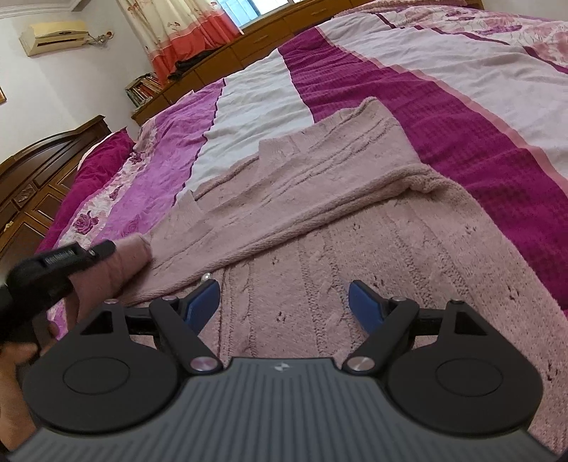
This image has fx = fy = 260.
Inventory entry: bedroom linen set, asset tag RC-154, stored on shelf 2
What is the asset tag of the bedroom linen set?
The asset tag of the bedroom linen set is RC-154.
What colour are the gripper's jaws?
Black
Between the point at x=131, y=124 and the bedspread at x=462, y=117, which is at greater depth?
The point at x=131, y=124.
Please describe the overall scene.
A black gripper reaches over a bed where a soft, dusty-pink piece of fabric is spread out and partly folded. The bed has a cover with wide stripes and floral patches, and there is brown wooden furniture around it. A curtained window and a wall-mounted unit are in the background.
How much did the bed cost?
Can't tell from the photo
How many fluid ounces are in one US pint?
There are 16 US fluid ounces in one US pint.
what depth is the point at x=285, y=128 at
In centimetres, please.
43.5 centimeters.
